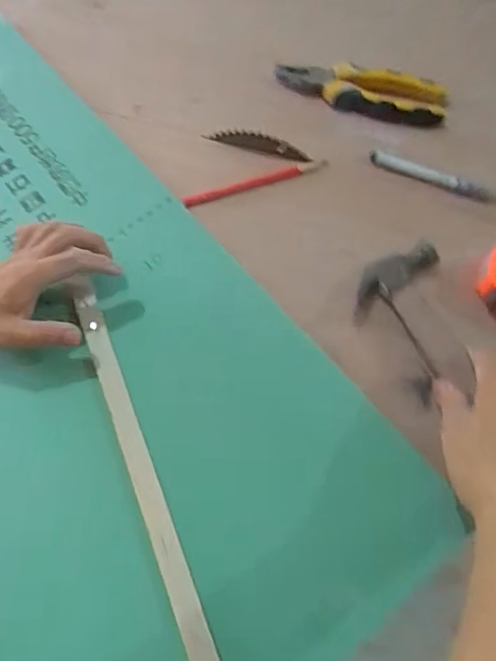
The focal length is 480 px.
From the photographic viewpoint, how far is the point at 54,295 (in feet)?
1.47

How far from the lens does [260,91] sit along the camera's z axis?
22.65 inches

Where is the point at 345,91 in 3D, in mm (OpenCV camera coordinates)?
(113, -280, 557)

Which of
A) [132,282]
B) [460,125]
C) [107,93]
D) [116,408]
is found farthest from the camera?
[107,93]

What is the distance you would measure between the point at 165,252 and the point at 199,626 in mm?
324

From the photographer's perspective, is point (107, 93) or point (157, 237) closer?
point (157, 237)

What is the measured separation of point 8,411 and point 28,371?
40 millimetres

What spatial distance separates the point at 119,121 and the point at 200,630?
0.52 meters

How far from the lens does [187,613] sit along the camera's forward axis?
374 millimetres

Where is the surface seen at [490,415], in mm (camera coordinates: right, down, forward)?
(176, 61, 373)

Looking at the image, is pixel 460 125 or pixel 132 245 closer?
pixel 132 245

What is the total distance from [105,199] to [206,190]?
110 mm

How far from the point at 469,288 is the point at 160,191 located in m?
0.33

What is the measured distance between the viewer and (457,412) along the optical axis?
39.2 cm

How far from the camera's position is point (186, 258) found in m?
0.48

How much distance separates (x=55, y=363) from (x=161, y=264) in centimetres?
14.1

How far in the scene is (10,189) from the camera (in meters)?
0.51

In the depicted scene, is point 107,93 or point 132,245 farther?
point 107,93

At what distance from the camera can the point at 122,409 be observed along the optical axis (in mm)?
426

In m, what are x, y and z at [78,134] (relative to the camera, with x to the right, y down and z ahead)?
(-0.198, -0.229, 0.536)

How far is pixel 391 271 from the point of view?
482 mm

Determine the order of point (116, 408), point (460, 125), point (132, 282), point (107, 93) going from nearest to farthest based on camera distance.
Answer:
point (116, 408)
point (132, 282)
point (460, 125)
point (107, 93)

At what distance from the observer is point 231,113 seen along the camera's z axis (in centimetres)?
56.3
